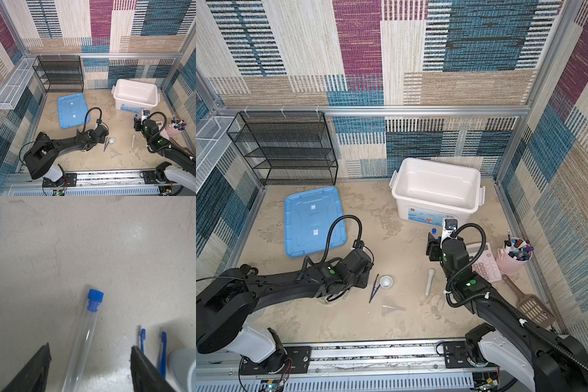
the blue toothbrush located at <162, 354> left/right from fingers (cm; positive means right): 7.6
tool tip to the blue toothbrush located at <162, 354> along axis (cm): 2.4
